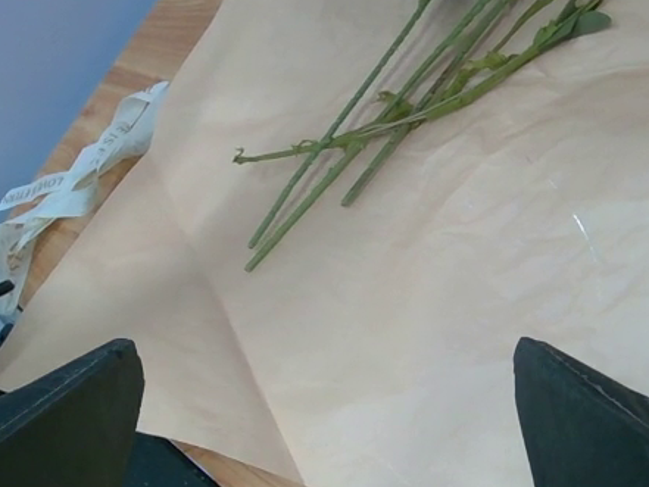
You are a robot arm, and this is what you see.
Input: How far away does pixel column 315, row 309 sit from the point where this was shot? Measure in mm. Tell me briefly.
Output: Pixel column 315, row 309 sits 399 mm from the camera.
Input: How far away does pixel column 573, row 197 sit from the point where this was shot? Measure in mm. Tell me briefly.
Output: Pixel column 573, row 197 sits 334 mm from the camera.
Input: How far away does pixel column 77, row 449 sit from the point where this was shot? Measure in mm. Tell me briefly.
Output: Pixel column 77, row 449 sits 112 mm from the camera.
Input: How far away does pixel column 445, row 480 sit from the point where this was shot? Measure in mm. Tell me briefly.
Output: Pixel column 445, row 480 sits 303 mm from the camera.
